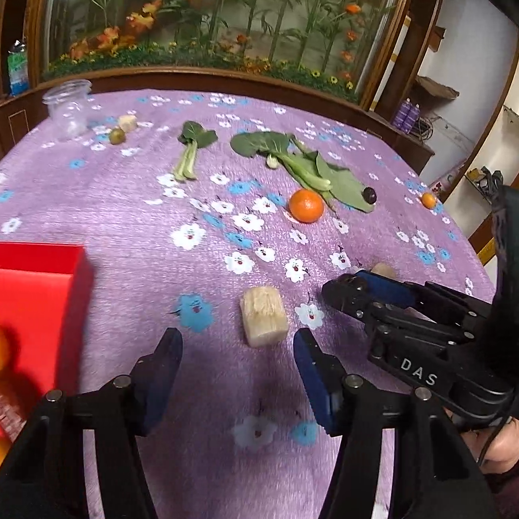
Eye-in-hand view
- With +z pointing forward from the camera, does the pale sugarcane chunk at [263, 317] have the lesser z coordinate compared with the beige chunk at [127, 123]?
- Yes.
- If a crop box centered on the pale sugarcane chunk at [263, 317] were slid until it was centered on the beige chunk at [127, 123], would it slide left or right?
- Left.
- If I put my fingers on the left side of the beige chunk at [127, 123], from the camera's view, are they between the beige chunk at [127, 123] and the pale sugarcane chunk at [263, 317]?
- No.
